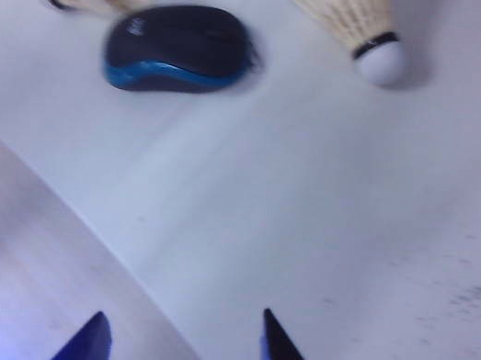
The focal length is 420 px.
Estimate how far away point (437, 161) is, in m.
0.229
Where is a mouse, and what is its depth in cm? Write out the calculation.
Location: (189, 49)
Edges: (105, 49), (251, 49)
Size in the image = 251 - 105 = 146 px
True size ~ 9.2 cm
Distance = focal length * true size / size in the image = 420 * 9.2 / 146 = 26.5 cm
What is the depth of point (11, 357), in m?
0.278
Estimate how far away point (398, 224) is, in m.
0.218
